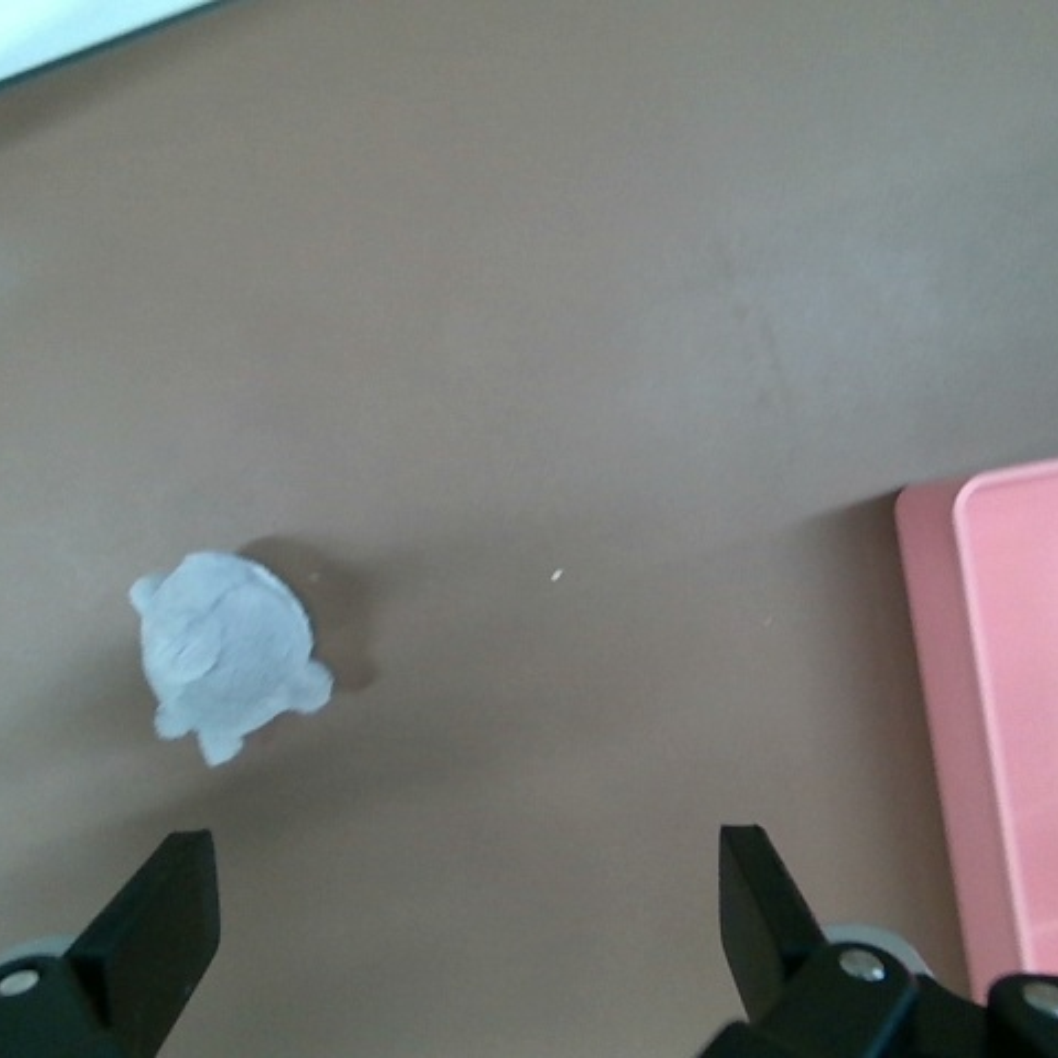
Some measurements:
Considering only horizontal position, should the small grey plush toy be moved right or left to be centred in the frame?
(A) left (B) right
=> (B)
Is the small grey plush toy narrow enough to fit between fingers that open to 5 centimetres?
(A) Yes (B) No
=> (B)
